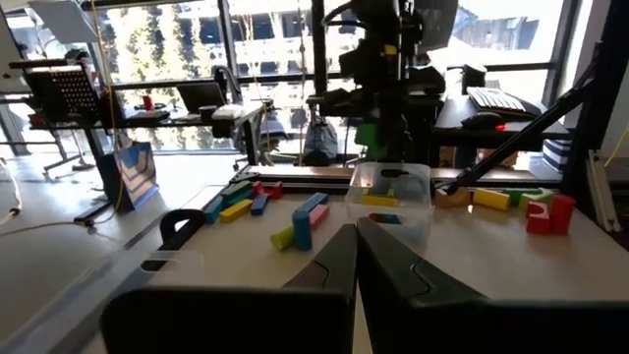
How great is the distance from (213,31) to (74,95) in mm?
1560

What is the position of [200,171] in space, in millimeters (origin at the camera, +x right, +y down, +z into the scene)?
(-1212, -88, 3279)

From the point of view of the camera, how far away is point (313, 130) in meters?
3.074

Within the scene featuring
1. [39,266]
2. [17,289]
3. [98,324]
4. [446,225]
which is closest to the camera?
[98,324]

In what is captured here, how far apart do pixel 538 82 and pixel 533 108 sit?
8.403 feet

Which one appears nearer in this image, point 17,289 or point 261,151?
point 17,289

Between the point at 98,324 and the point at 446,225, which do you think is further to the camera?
the point at 446,225

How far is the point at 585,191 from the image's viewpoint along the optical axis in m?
0.588

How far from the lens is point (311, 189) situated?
728 mm

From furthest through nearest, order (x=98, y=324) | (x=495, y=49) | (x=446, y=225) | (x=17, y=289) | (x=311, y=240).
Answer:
(x=495, y=49) > (x=17, y=289) > (x=446, y=225) > (x=311, y=240) > (x=98, y=324)

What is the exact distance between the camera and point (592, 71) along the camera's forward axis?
1.779 feet

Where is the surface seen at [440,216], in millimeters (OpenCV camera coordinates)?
(233, 69, 601)

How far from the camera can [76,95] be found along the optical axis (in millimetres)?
2029

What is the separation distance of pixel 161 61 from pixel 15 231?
6.511 feet

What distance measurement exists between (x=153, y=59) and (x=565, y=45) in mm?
3979

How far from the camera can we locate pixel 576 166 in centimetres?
59.8

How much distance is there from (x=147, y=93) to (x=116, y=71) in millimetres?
421

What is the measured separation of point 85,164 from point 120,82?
97.2 cm

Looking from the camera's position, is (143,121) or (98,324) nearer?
(98,324)

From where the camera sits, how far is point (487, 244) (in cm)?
51.5

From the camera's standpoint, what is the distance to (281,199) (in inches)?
28.02

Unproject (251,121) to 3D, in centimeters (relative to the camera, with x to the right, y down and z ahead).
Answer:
(-46.5, -41.1, 222.9)

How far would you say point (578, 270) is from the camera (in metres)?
0.445
